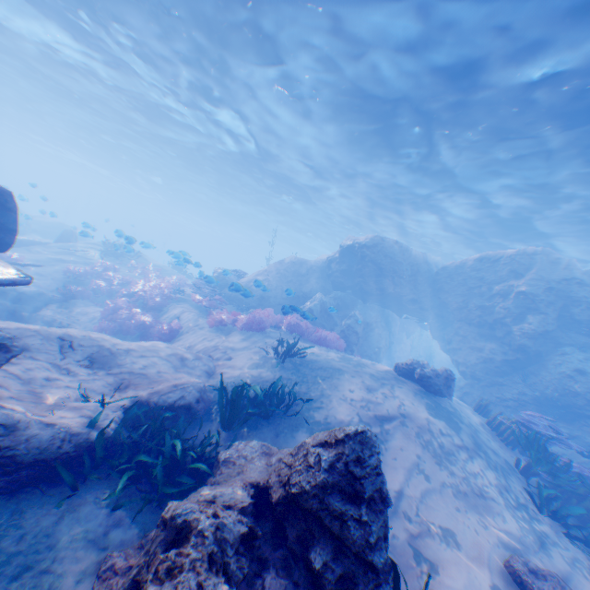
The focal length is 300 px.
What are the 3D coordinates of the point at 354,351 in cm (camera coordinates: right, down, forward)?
(304, 290, 1507)

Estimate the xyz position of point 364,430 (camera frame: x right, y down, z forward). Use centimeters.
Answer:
(77, 150, 327)

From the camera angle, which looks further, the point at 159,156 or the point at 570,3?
the point at 159,156

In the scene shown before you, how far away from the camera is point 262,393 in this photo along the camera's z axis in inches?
273

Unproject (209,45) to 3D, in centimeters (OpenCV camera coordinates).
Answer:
(-375, -1097, 1298)

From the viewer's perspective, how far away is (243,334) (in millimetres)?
11805

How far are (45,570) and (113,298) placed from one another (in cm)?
1623

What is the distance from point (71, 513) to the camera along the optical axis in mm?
3617

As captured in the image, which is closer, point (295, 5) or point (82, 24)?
point (295, 5)

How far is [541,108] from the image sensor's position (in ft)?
34.0

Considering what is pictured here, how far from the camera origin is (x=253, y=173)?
25812mm

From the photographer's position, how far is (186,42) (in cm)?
1330

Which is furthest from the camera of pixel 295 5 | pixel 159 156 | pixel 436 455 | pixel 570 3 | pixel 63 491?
pixel 159 156

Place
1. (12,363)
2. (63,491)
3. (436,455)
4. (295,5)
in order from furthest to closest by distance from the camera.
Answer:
(295,5) > (436,455) > (12,363) > (63,491)

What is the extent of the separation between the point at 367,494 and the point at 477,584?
356 cm

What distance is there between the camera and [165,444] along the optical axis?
4539 mm

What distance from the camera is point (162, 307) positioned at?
15.2 meters

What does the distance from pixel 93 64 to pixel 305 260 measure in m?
17.4

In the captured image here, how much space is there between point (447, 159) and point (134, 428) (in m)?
16.9

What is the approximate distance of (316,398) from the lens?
25.5 feet

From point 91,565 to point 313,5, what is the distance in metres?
14.3

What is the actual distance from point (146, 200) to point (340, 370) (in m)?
64.4

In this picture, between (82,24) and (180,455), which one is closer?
(180,455)
